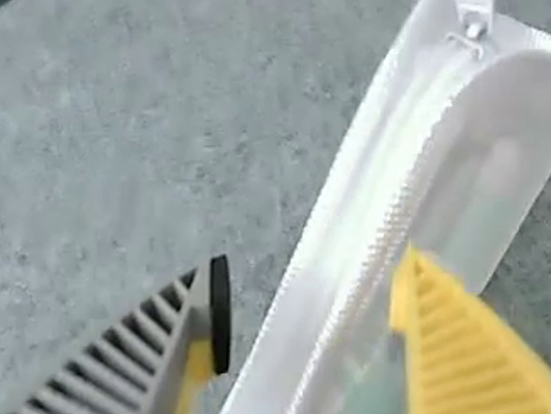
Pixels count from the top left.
Prompt: What's the range from the camera to point <237, 90>? Give it in cm. Roughly is fine. Answer in JSON.
Response: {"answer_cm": 43}

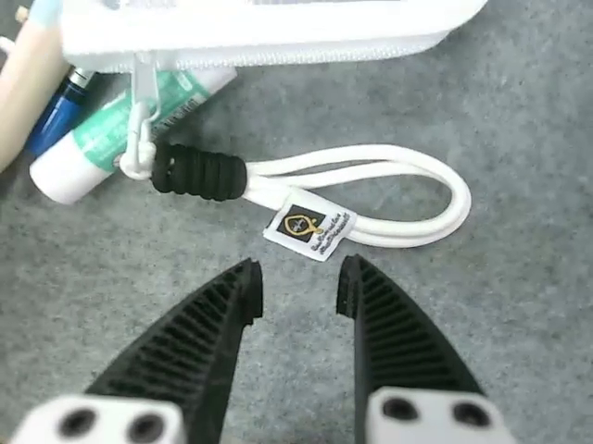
Prompt: What's the range from the camera to point <417, 86>? Give it in cm. Roughly is fine. Answer in JSON.
Response: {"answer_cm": 16}

